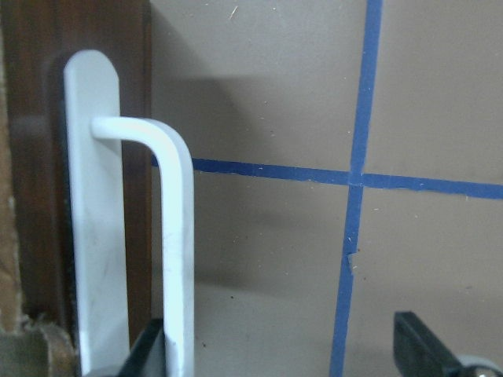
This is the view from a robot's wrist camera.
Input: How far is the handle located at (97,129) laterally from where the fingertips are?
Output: 72 mm left
